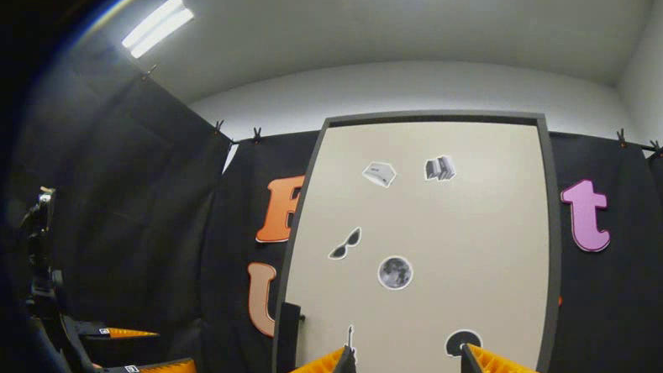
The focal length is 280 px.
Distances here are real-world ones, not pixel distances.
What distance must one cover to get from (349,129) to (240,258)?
62.9 cm

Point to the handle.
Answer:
[288,329]

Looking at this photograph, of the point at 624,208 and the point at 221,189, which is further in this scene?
the point at 221,189

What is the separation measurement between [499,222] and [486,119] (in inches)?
7.83

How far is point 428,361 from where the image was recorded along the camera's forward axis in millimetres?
231

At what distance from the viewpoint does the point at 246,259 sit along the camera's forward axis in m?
0.827

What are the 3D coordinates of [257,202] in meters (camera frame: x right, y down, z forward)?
(-0.264, 0.054, 0.931)

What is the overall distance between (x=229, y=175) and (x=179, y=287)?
521mm

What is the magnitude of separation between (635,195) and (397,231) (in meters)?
0.958

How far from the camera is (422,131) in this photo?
0.392 metres

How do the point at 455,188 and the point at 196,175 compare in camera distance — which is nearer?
the point at 455,188

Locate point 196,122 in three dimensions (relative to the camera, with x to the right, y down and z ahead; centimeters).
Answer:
(-59.3, -32.3, 102.6)

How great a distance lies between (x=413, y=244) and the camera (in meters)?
0.311

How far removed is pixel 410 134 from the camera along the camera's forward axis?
39.7cm

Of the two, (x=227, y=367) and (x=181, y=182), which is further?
(x=181, y=182)

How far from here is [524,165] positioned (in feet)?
0.988

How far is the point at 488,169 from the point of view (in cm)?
32.0

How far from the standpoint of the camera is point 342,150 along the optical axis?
434 millimetres
